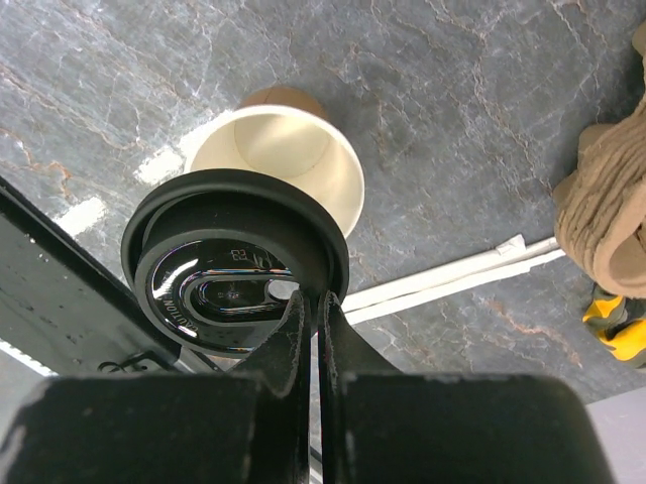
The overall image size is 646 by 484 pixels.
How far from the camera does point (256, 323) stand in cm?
15.3

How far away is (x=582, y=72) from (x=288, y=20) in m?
0.193

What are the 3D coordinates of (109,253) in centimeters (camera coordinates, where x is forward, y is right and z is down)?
(32.0, -17.2, 0.9)

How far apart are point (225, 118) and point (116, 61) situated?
0.397ft

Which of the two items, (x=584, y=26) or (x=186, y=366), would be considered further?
(x=186, y=366)

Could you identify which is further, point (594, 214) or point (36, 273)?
point (36, 273)

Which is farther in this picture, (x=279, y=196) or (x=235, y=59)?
(x=235, y=59)

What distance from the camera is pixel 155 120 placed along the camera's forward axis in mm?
260

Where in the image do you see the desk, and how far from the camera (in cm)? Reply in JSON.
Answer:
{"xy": [454, 121], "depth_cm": 27.1}

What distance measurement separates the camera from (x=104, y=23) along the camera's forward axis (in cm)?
22.7

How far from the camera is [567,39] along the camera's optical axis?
24.4 centimetres

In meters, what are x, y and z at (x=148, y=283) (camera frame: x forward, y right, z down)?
(0.141, -0.062, 0.015)

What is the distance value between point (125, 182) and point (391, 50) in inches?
8.01

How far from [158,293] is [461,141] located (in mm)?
228

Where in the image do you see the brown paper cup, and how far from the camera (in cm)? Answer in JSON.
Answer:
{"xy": [288, 166], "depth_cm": 28.4}

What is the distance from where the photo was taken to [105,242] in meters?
0.313

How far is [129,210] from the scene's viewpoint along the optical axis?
0.297m

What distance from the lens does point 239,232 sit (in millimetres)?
124

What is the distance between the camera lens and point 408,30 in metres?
0.237
